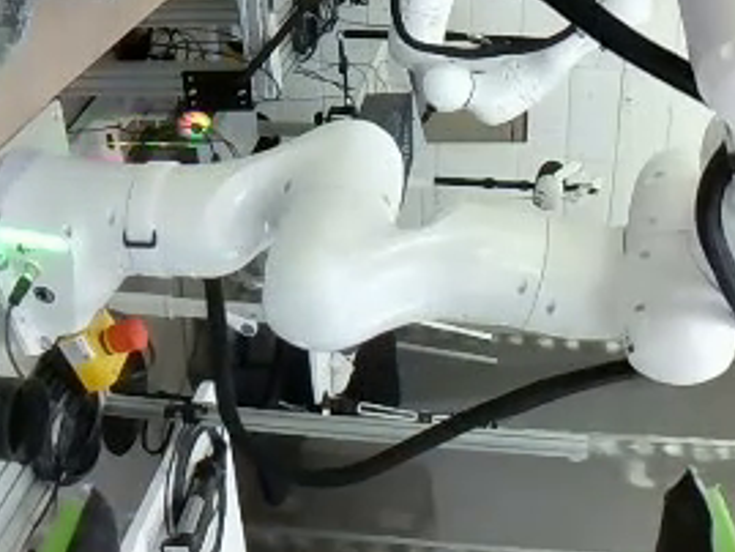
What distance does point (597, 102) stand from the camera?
3537mm

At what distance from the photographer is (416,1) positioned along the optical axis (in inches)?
73.79

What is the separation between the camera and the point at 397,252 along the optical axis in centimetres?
85.1

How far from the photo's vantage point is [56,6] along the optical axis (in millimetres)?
757

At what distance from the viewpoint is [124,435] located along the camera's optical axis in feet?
4.204

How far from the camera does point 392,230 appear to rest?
34.24 inches

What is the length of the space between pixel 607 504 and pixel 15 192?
2.925m

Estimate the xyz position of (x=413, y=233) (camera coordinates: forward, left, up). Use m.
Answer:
(0.865, -0.041, 0.037)

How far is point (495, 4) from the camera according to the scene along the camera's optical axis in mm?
2526

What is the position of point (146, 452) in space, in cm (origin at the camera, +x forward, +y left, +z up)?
(125.5, 28.6, -23.0)

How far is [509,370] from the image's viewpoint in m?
3.919

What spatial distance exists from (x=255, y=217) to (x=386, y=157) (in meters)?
0.136

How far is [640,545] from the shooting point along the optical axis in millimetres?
3286

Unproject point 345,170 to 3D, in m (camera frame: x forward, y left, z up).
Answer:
(0.897, 0.019, 0.095)
